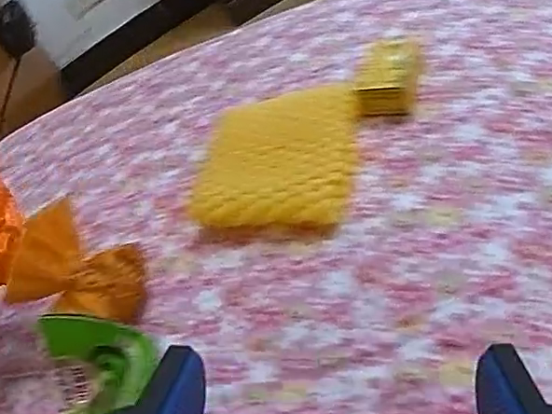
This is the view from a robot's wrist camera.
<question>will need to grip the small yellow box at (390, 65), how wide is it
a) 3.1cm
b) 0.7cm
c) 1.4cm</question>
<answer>a) 3.1cm</answer>
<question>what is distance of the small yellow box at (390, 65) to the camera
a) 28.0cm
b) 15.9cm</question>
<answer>a) 28.0cm</answer>
